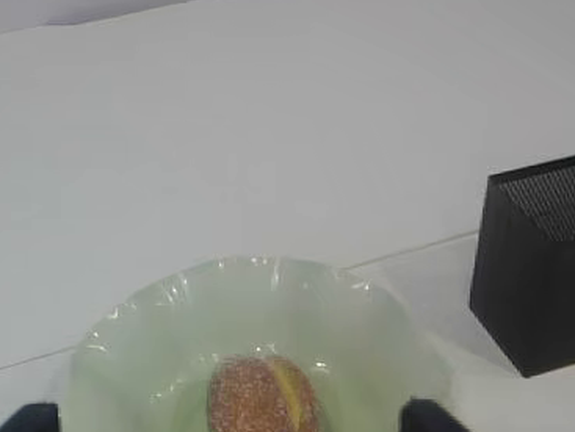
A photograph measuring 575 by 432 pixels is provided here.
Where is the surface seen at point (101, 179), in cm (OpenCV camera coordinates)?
(-17.3, -3.5, 70.5)

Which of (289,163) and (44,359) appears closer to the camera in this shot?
(44,359)

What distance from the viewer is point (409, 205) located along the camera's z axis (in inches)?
25.38

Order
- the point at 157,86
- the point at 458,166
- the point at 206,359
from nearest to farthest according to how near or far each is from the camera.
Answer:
the point at 206,359 → the point at 458,166 → the point at 157,86

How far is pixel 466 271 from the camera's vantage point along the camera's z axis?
576 millimetres

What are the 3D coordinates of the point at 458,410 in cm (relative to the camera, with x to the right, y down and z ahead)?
(10.3, 11.8, 47.6)

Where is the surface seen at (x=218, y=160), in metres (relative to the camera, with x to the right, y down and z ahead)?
(-0.064, -0.052, 0.719)

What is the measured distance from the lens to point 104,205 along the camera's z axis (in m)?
0.671

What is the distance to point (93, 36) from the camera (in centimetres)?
96.8

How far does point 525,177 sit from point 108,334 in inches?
10.65

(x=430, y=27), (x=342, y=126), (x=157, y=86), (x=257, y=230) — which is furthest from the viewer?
(x=430, y=27)

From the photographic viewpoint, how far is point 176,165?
718 mm

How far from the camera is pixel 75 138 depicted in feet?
2.517

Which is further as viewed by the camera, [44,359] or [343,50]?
[343,50]

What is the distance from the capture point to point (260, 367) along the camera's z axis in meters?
0.427

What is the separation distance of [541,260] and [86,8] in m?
0.739

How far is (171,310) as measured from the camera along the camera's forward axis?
19.64 inches

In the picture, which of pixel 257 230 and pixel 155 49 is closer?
pixel 257 230

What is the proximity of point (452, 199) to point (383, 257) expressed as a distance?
9.4cm

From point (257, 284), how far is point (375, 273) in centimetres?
10.7

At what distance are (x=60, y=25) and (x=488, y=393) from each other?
752mm

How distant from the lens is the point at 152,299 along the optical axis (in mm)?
494

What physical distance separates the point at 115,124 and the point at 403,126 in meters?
0.288
